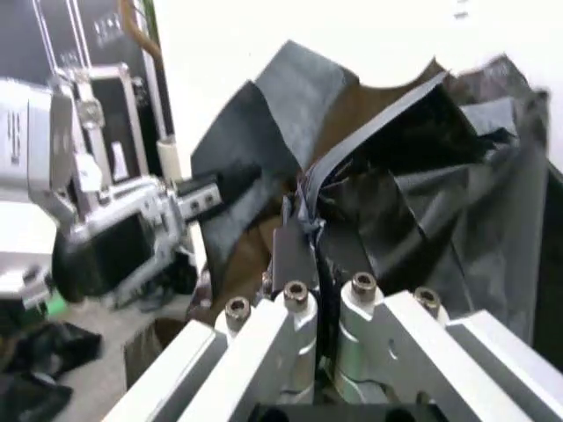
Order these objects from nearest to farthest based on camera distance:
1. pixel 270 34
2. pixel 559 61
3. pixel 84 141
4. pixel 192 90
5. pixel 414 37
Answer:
pixel 559 61, pixel 414 37, pixel 270 34, pixel 192 90, pixel 84 141

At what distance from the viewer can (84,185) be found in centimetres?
108.9

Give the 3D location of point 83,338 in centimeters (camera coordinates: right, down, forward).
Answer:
(-69.7, 33.8, 101.7)

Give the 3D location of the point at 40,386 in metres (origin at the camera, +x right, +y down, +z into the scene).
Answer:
(-0.694, 0.382, 0.833)

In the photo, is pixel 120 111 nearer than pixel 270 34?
No

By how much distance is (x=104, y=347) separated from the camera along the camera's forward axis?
3.433 ft

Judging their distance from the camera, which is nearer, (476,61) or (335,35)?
(476,61)

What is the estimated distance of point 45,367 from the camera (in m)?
0.948

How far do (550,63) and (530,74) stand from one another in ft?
0.055

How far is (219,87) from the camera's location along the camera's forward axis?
0.681 m

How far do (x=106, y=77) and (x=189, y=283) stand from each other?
27.94 inches

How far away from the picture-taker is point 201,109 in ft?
2.434

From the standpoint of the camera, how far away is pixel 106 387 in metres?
0.899

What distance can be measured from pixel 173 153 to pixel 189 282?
1.441 ft

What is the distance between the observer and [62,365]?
3.175 feet

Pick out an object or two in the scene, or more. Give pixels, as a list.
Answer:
- garbage bag [413, 193]

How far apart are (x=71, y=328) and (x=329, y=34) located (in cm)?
113.7

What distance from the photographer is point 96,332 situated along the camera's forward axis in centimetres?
105.6
